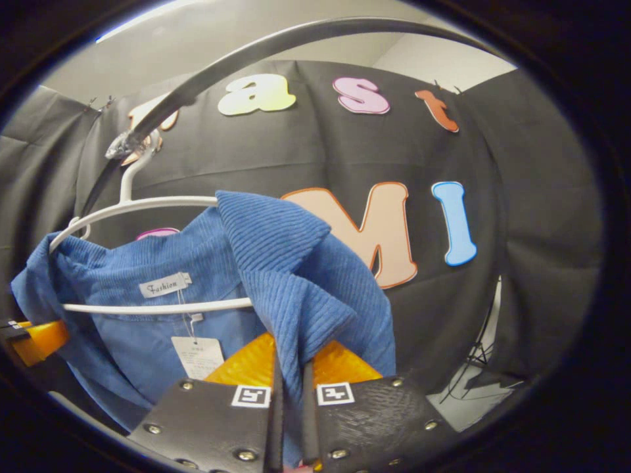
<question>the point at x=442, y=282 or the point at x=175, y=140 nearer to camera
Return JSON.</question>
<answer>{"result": "point at x=175, y=140"}</answer>
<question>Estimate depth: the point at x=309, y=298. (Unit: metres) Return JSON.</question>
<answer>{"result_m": 0.093}</answer>
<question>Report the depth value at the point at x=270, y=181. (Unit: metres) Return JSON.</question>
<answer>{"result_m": 0.458}</answer>
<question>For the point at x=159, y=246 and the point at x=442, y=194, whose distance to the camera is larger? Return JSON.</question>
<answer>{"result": "point at x=442, y=194"}</answer>
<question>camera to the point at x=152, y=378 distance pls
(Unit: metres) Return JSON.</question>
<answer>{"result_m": 0.110}</answer>
